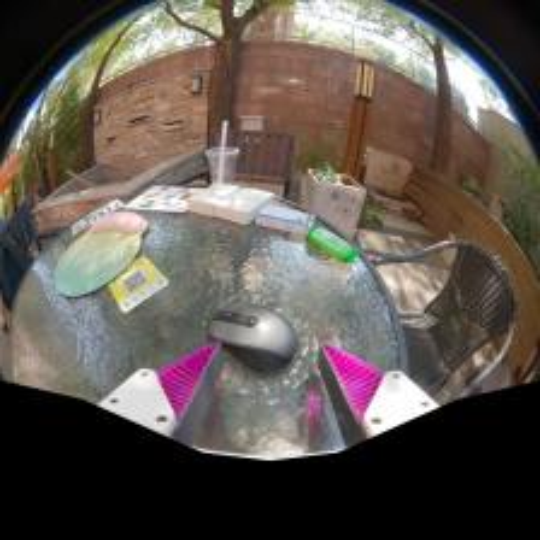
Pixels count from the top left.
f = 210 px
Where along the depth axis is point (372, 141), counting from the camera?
258.2 centimetres

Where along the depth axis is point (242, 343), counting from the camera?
18.5 centimetres

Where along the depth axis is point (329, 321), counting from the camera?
24.4 centimetres

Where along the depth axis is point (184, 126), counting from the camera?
244.7 centimetres

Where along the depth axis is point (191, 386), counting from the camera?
9.6 centimetres

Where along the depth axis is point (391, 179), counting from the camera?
276.7 centimetres

